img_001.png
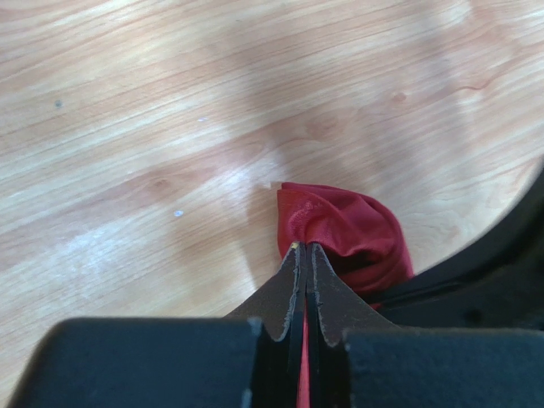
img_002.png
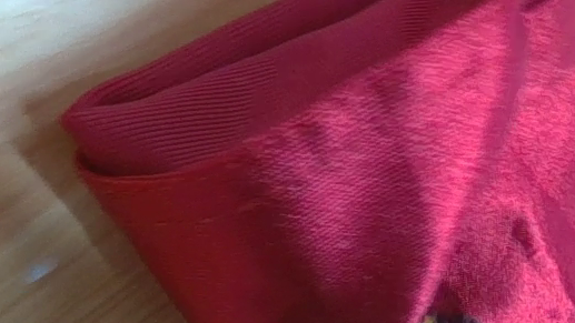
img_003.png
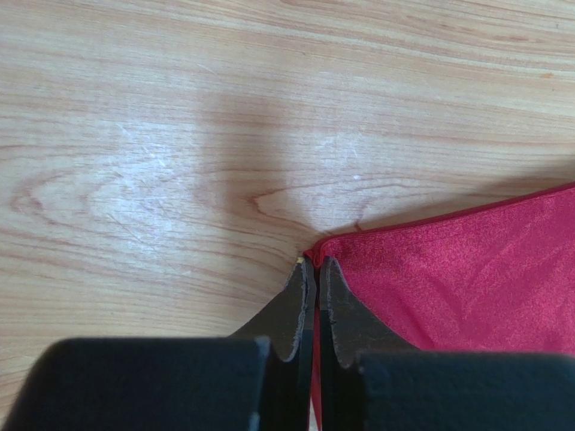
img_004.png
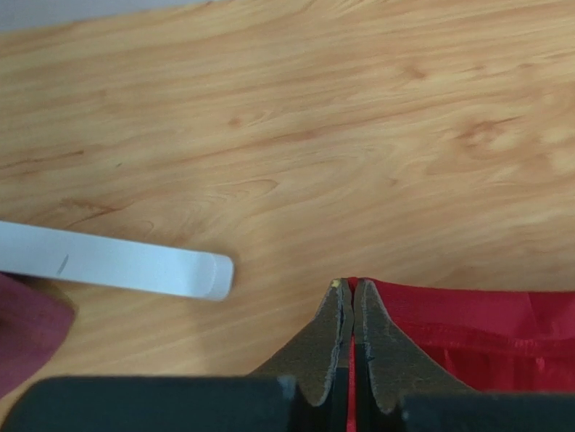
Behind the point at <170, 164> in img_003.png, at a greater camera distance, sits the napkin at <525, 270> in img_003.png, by 31 mm.
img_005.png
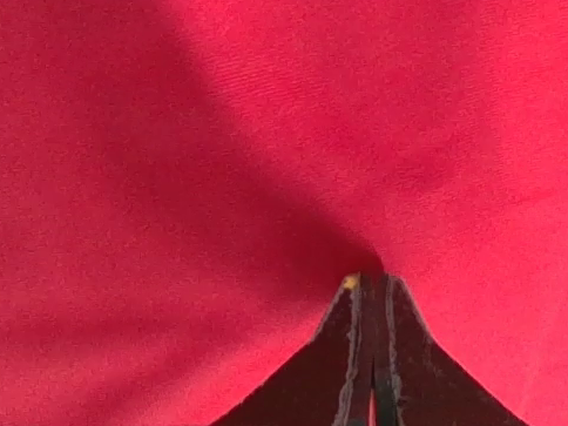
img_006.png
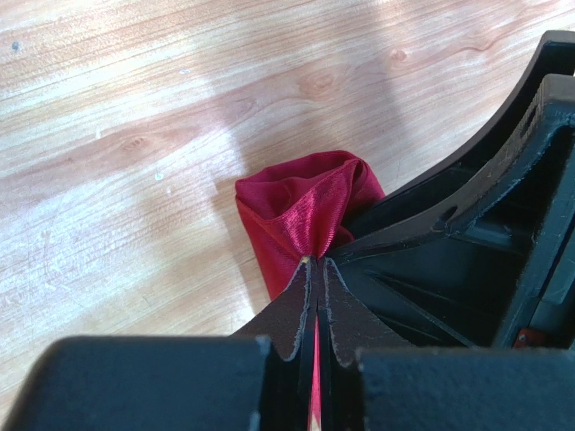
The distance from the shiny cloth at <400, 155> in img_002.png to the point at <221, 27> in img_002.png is 35 mm.
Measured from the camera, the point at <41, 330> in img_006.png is 160 mm away.
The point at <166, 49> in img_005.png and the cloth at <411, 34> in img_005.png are 41 mm apart.
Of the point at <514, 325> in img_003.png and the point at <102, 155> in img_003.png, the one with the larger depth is the point at <514, 325> in img_003.png.
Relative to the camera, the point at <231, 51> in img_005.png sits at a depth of 126 mm.
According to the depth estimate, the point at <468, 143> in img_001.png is 217 mm from the camera.
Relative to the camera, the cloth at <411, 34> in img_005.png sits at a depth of 130 mm.
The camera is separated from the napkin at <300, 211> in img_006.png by 151 mm.
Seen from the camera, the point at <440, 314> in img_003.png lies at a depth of 169 mm.
